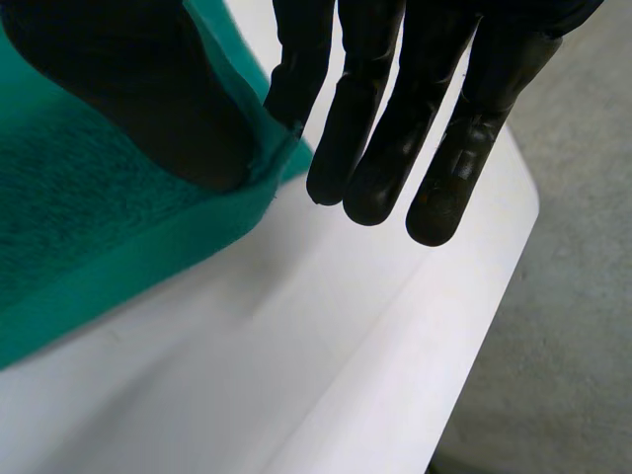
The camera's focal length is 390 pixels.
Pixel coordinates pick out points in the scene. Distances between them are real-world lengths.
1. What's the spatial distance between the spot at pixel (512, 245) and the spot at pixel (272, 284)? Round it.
39 centimeters
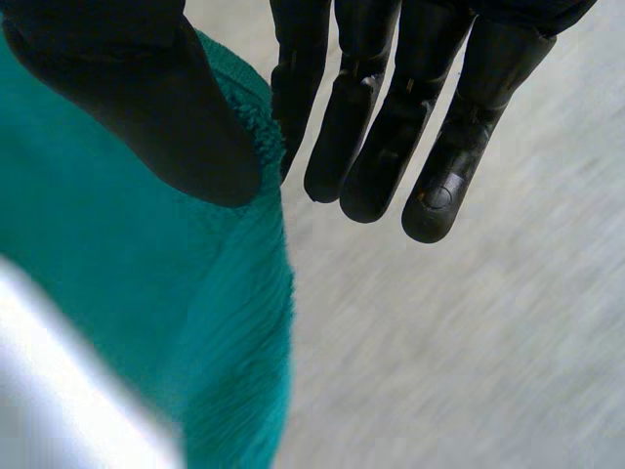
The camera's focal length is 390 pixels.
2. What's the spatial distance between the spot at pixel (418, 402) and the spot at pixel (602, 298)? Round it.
35 centimeters
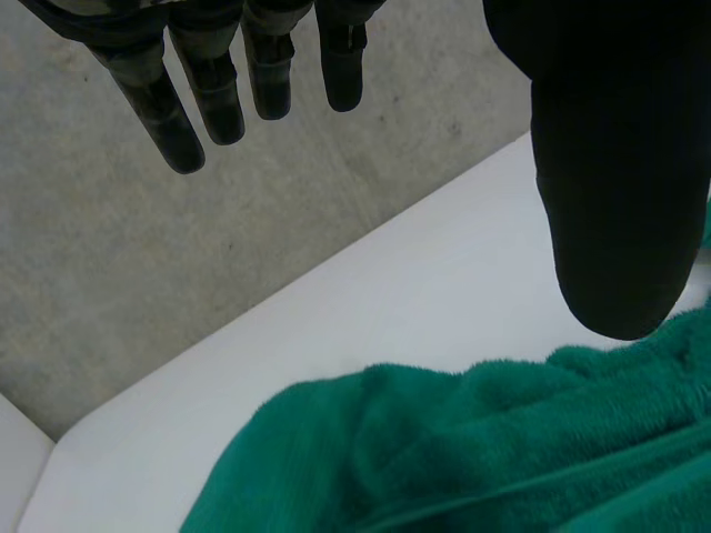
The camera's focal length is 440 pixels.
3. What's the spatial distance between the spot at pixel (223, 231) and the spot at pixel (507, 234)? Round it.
40 centimeters
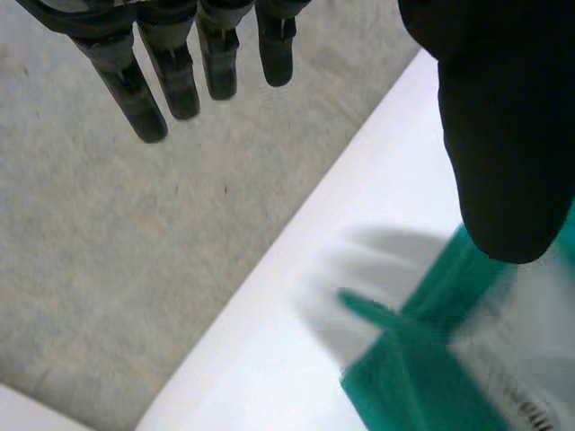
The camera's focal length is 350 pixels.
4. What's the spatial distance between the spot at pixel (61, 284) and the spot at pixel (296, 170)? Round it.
35 centimeters
